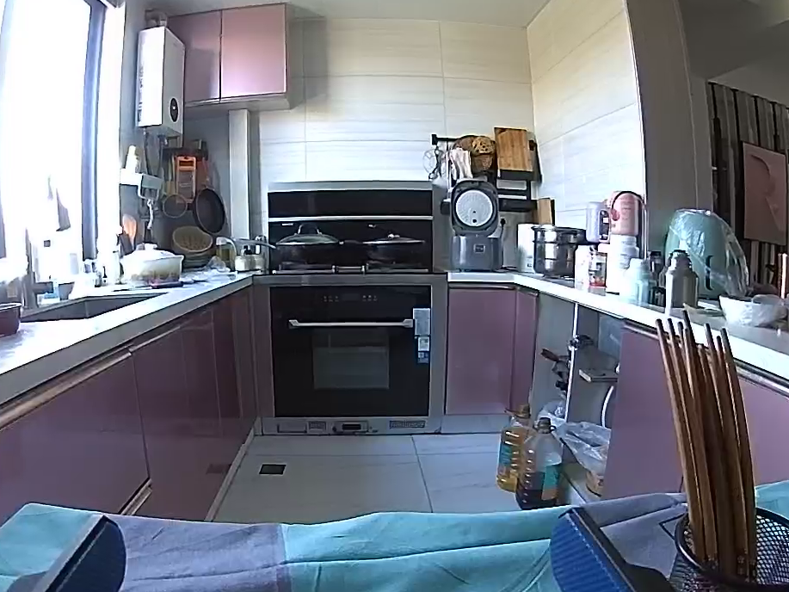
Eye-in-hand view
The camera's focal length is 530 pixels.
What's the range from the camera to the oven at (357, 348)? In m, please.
2.45 m
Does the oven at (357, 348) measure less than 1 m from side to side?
yep
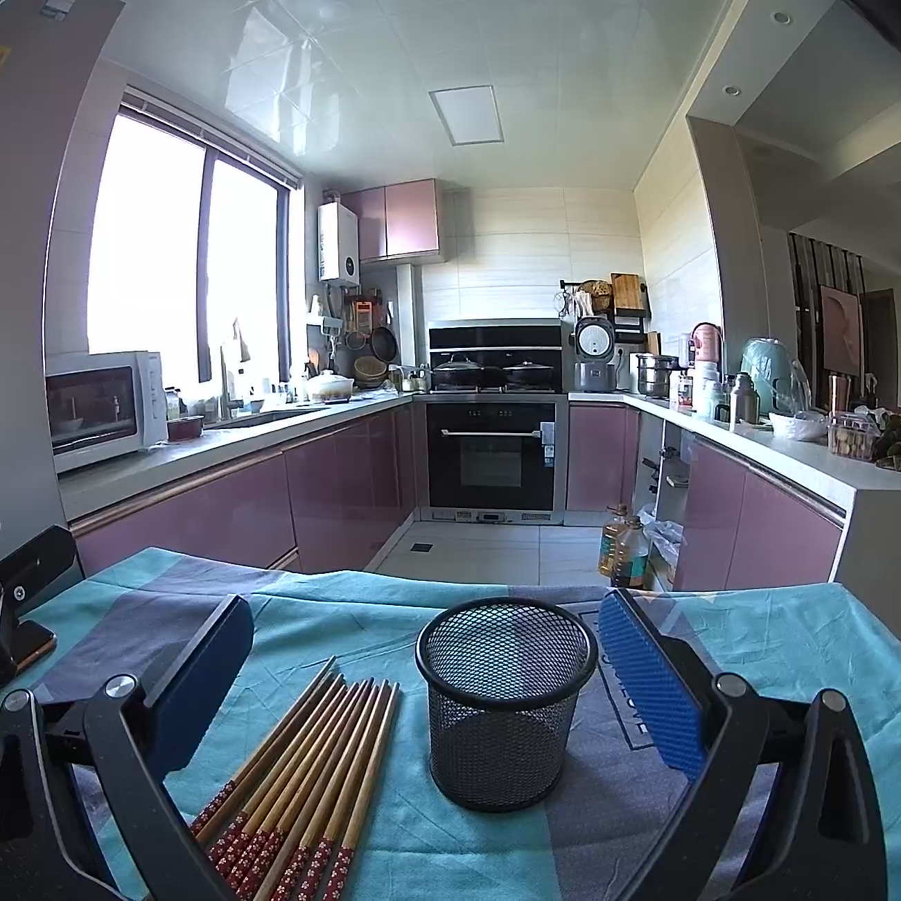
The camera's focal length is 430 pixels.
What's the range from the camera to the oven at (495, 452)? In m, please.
2.41 m
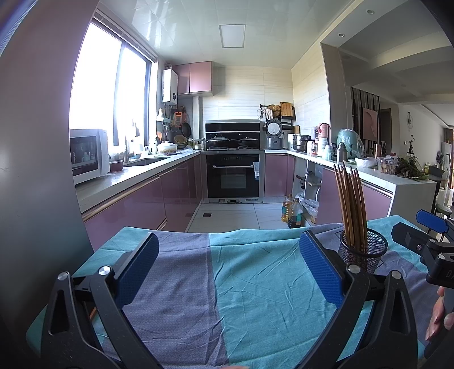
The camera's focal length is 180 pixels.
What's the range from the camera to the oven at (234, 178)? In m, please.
2.46 m
